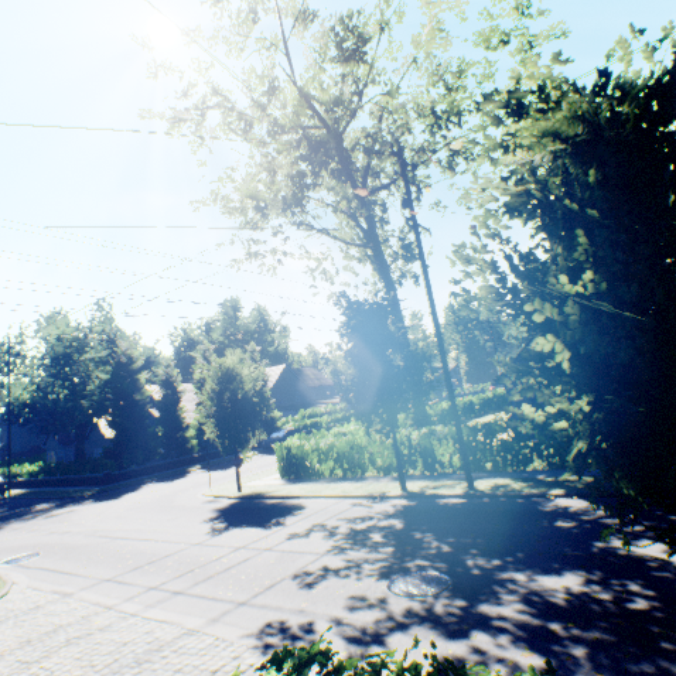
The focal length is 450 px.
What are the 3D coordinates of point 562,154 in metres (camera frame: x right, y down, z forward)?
(2.05, -1.71, 4.24)

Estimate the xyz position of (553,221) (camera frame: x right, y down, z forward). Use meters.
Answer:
(2.19, -1.21, 4.75)

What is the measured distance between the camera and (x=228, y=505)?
60.6ft

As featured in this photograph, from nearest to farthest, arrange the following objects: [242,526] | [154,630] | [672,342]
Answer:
[672,342] < [154,630] < [242,526]

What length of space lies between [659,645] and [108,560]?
492 inches

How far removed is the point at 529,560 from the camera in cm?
912

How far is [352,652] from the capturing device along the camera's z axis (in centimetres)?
665

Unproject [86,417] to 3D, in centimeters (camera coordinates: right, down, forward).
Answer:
(-2115, 662, 3698)

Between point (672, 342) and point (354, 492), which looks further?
point (354, 492)

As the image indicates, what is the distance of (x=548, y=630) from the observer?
6686mm

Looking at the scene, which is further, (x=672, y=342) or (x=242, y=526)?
(x=242, y=526)

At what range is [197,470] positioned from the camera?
3359 cm

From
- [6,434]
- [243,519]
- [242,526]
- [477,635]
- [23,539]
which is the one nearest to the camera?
[477,635]

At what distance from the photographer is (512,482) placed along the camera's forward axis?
15.3 meters

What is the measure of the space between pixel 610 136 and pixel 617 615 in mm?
6367

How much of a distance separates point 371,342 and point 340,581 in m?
8.40

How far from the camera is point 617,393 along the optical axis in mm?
4303

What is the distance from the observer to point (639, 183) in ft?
13.9

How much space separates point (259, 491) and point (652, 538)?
1446cm

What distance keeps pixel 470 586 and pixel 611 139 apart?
733 centimetres

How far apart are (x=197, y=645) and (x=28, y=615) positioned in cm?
473

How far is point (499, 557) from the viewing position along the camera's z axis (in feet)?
30.9

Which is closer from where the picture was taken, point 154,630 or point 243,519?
point 154,630
